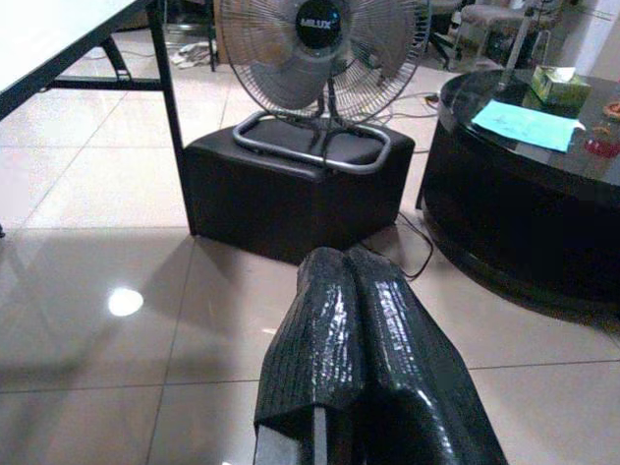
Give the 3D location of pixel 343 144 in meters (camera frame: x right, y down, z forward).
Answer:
(0.085, -0.226, 1.026)

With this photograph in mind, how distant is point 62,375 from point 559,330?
1158 millimetres

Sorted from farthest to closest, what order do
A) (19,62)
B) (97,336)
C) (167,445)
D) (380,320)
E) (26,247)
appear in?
(26,247) > (97,336) > (167,445) > (19,62) > (380,320)

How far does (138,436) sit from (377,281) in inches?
33.98

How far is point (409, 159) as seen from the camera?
112.7cm

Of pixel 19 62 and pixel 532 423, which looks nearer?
pixel 19 62

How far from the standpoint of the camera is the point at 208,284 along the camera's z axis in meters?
1.041

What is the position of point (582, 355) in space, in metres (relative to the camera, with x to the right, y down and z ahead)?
(0.647, 0.292, 0.939)

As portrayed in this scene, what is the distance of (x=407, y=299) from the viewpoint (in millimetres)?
71

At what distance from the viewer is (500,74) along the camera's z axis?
4.125ft

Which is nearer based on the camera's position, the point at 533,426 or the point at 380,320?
the point at 380,320

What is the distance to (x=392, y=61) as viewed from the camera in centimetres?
84.9

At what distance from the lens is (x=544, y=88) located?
109.2 centimetres

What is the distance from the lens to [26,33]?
0.389 m

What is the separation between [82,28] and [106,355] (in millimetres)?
698

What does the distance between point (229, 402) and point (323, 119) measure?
694 mm

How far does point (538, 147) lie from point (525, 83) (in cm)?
44.3

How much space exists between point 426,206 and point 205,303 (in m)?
0.704

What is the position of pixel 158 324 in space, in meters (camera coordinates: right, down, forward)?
(-0.356, 0.218, 0.944)

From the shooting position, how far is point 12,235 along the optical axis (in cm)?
113.3

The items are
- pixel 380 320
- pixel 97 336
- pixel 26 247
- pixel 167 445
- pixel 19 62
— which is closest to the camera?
pixel 380 320

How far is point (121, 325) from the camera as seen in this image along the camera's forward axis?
0.937 metres

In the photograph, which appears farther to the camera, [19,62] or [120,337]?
[120,337]
